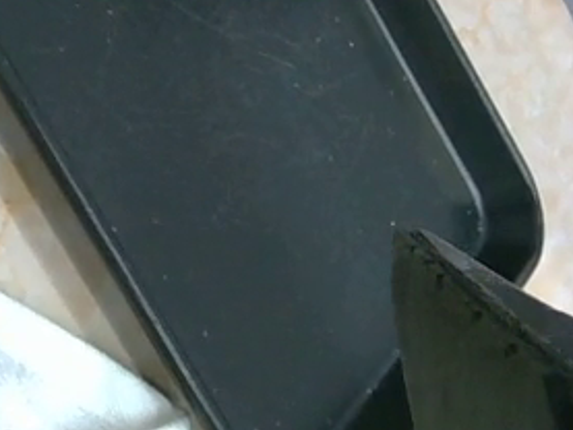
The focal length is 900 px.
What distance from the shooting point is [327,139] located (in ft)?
1.310

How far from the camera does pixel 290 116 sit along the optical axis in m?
0.386

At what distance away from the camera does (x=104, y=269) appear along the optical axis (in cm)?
30.3

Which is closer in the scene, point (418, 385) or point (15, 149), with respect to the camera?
point (418, 385)

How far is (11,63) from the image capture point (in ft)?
0.879

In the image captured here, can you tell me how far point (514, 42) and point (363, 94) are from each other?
0.155m

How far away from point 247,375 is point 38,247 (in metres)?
0.095

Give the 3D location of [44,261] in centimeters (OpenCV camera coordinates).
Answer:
(-7.9, 1.5, 28.7)

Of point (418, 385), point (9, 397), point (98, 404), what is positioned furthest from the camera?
point (98, 404)

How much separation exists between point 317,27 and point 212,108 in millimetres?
85

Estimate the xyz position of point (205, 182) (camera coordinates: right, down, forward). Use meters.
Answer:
(-0.032, -0.013, 0.343)

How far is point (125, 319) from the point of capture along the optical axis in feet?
0.998

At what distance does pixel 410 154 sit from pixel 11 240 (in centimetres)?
22.0

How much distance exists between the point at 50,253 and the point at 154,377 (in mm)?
56

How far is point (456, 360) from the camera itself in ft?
0.403

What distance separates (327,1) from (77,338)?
21.5 centimetres

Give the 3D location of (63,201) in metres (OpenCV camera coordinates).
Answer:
(-0.076, -0.004, 0.296)

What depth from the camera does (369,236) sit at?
0.404 m

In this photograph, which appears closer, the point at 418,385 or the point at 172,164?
the point at 418,385

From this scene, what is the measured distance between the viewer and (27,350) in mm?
269

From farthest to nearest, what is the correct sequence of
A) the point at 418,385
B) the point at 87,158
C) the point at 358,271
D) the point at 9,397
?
the point at 358,271 → the point at 87,158 → the point at 9,397 → the point at 418,385

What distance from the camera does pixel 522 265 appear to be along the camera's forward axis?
445 mm

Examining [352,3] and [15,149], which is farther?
[352,3]
